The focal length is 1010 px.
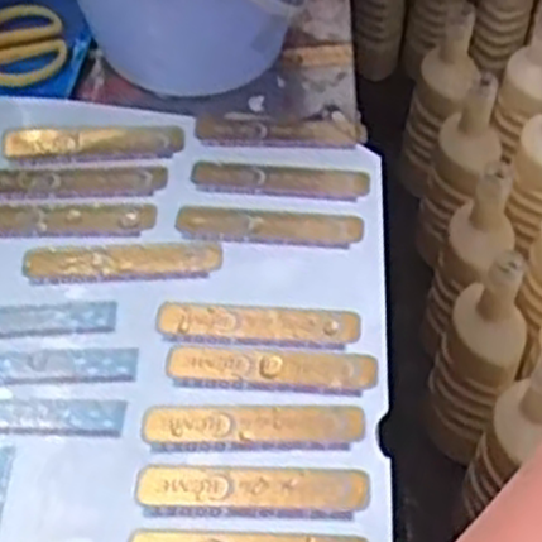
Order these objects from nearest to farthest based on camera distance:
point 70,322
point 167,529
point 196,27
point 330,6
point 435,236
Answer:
point 167,529 < point 70,322 < point 196,27 < point 330,6 < point 435,236

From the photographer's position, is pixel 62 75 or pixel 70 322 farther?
pixel 62 75

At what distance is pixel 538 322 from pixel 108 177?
2.147 feet

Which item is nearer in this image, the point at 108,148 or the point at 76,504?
the point at 76,504

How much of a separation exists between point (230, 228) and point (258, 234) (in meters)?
0.014

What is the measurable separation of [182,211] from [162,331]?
0.076 meters

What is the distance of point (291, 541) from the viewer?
1.311 ft

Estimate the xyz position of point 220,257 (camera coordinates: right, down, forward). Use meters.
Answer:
(-0.024, -0.007, 0.497)

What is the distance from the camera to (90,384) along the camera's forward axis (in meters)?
0.451

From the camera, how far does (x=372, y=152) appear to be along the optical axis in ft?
1.770

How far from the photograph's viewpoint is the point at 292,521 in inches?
15.96

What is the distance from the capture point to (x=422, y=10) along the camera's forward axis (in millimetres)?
1366

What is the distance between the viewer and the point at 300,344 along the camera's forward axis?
18.22 inches

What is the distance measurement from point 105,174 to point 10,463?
171 mm

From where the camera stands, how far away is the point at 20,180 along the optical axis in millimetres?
531

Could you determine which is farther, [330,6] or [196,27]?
[330,6]

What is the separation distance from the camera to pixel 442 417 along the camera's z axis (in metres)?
0.992

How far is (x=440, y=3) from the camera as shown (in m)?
1.352

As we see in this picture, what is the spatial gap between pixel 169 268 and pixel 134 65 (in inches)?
5.87

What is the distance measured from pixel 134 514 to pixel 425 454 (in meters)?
0.659

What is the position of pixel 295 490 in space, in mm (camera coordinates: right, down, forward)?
(10, 90, 414)

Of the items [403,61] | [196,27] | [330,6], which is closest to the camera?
[196,27]

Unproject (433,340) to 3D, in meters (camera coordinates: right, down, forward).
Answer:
(0.173, 0.074, 1.056)
